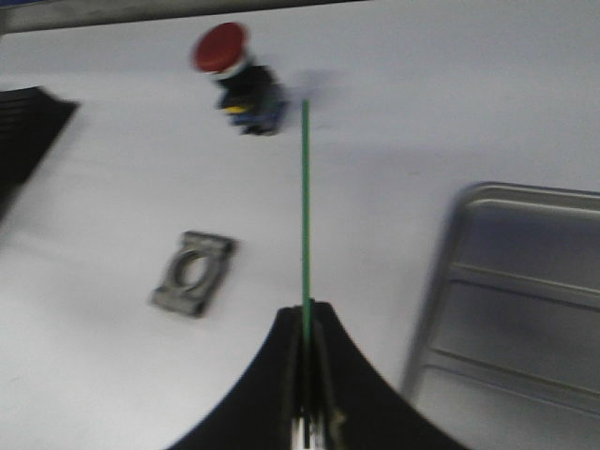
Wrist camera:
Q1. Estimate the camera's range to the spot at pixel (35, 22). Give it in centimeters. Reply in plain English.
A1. The spot at pixel (35, 22) appears at a camera distance of 58.1 centimeters.

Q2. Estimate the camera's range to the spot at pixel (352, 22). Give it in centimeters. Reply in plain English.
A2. The spot at pixel (352, 22) lies at roughly 37.1 centimeters from the camera.

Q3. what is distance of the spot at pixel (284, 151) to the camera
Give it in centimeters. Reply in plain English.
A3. Looking through the camera, the spot at pixel (284, 151) is about 33.4 centimeters away.

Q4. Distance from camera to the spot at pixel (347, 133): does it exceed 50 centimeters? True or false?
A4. False

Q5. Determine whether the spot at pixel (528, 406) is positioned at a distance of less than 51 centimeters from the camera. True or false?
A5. True

